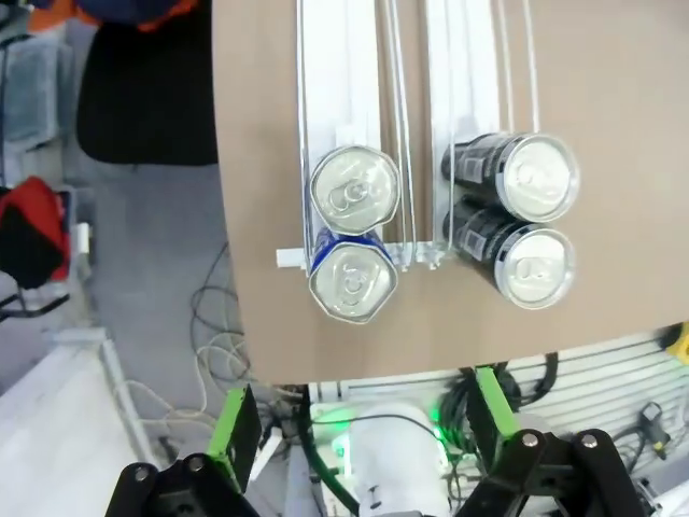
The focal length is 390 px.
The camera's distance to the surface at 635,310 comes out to sixteen inches.
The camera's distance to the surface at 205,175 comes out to forty-eight inches.
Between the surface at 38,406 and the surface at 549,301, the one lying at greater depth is the surface at 38,406.
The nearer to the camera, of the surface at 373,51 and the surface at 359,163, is the surface at 359,163.
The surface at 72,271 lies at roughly forty-four inches from the camera.
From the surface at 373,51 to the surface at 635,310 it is seventeen inches.
